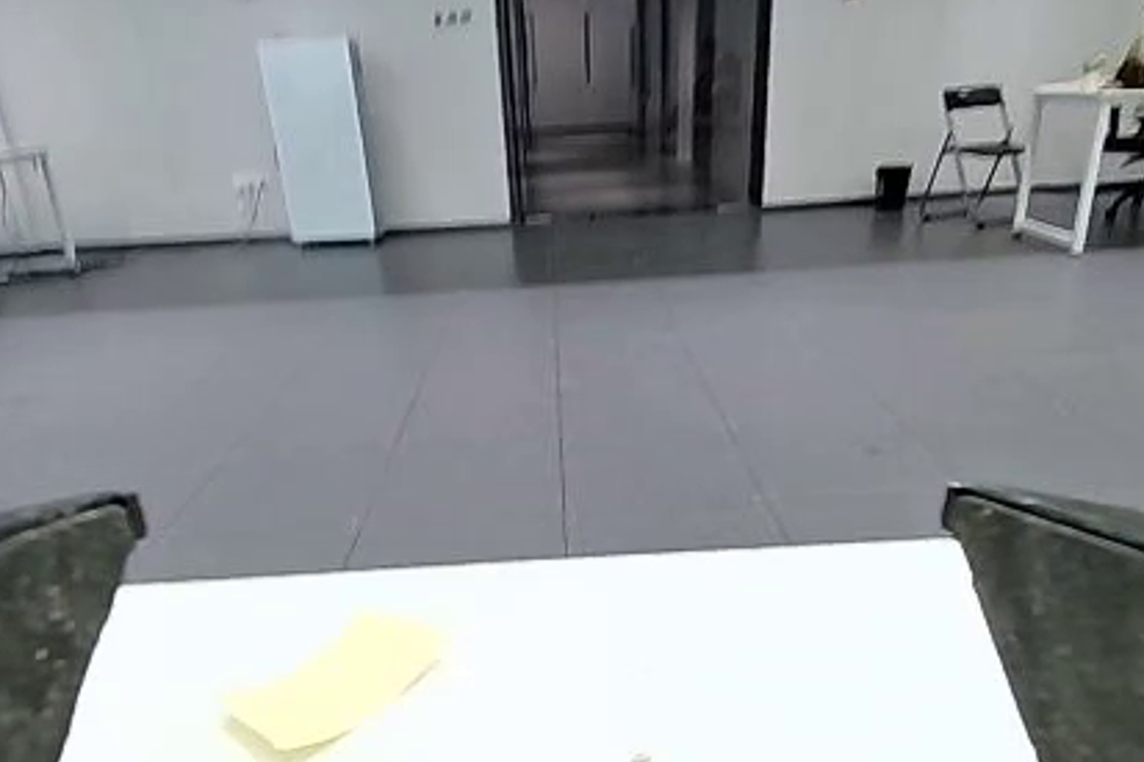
Relative to the camera, the yellow note @ (380, 655) sits at a depth of 14.1 inches.
The real-world length of the yellow note @ (380, 655) comes to approximately 3.2 inches.
